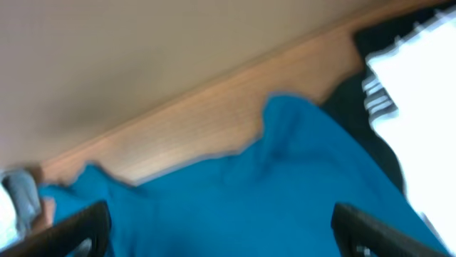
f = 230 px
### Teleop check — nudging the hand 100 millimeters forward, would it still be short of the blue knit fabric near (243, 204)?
yep

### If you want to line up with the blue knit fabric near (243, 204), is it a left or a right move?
The blue knit fabric near (243, 204)? right.

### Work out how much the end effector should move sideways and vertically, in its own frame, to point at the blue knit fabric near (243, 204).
It's 28 millimeters to the right and 211 millimeters down.

